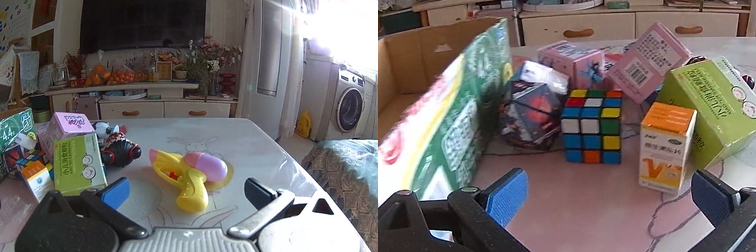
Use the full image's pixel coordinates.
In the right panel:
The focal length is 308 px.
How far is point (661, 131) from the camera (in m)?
0.20
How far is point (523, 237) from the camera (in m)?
0.20
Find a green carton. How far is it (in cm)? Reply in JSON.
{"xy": [717, 112], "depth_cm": 22.8}
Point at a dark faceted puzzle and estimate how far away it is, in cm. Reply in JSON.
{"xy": [532, 112], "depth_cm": 24.8}
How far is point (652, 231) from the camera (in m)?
0.20
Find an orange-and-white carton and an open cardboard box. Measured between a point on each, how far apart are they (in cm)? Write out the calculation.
Orange-and-white carton: at (665, 154), depth ≈ 21.2 cm
Open cardboard box: at (384, 103), depth ≈ 35.1 cm
Gap in the image plane ≈ 36.8 cm
Depth gap = 35.1 - 21.2 = 13.9 cm
Distance = √(gap in the image plane² + depth gap²) = √(36.8² + 13.9²) = 39.3 cm
